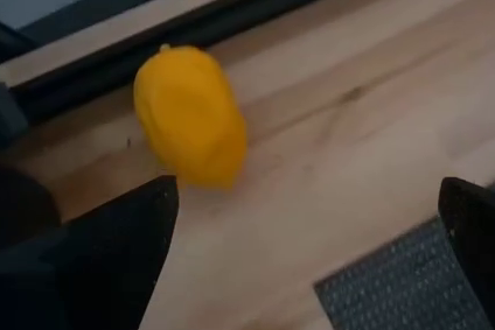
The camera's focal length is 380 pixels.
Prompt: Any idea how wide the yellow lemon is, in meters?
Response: 0.048 metres

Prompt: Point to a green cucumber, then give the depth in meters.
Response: Not in view

